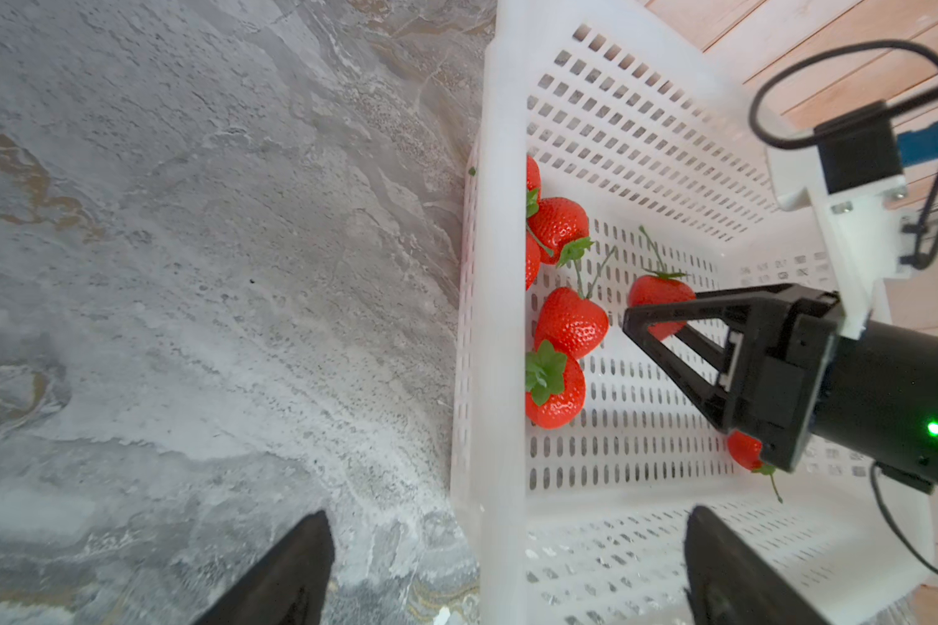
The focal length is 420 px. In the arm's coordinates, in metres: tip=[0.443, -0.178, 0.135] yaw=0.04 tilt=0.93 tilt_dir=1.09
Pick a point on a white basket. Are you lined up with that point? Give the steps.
White basket: at (606, 96)
Going straight down, the gripper lands at: (362, 479)
Offset right in the picture ≈ 0.091 m
Offset up in the picture ≈ 0.183 m
Picture right, in the arm's axes = (cos(yaw), sin(yaw)) = (cos(0.04), sin(0.04)) = (0.999, 0.040)
Picture up, in the arm's axes = (-sin(yaw), cos(yaw)) = (-0.040, 0.999)
Move = offset right · picture right + offset up · picture up = 0.091 · (0.999, 0.040) + 0.183 · (-0.040, 0.999) = (0.084, 0.186) m
Goal = tip + move = (0.443, -0.178) + (0.084, 0.186) = (0.527, 0.008) m
Length of the move = √(0.084² + 0.186²) = 0.204 m
Lined up (within 0.02 m)? 0.204 ≥ 0.02, so no
